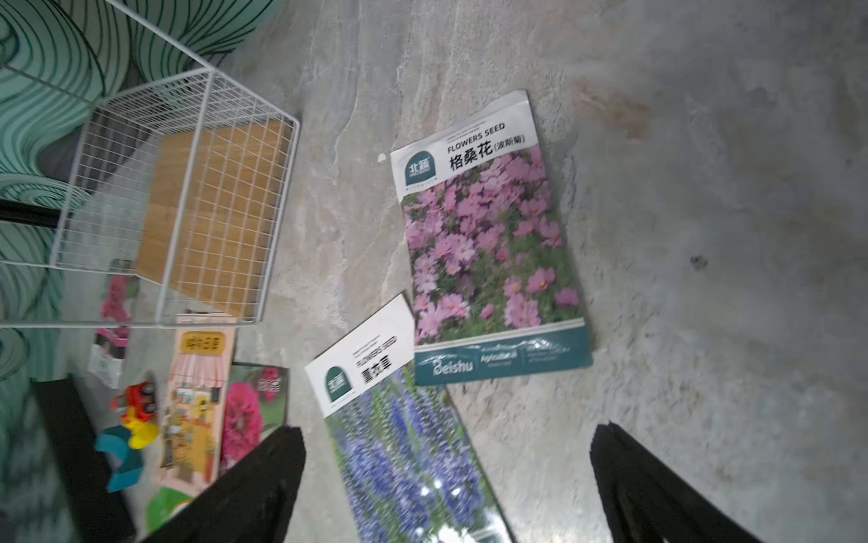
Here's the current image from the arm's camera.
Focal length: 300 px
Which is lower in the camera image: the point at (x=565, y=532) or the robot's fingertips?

The point at (x=565, y=532)

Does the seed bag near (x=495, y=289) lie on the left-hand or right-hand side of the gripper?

Right

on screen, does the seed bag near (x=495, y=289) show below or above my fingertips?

Above

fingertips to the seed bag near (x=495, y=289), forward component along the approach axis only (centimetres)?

10.9 centimetres

